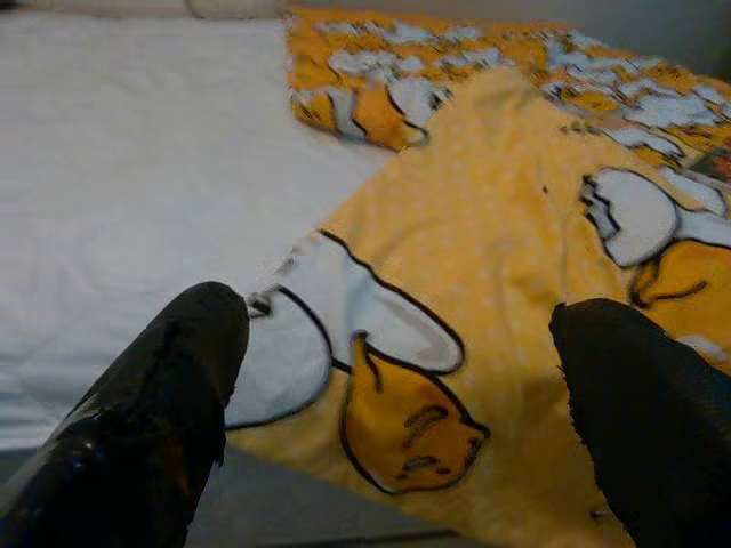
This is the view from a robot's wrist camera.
Where along the depth axis is the surface at (535, 219), counting from the camera? Round it.
Answer: 0.43 meters
depth from camera for the surface at (255, 255)
Round it.
Answer: 0.42 meters
Find which of the surface at (221, 381) and the surface at (681, 106) lies farther from the camera.
Answer: The surface at (681, 106)
Give me the range from the camera to the surface at (248, 138). Round it.
Answer: 0.61 meters
Find the real distance, not the image one, between the surface at (535, 219) and the surface at (221, 381). Round it.
Answer: 0.40 meters
Report the depth value at the surface at (452, 258). Round it.
Answer: 0.41 meters
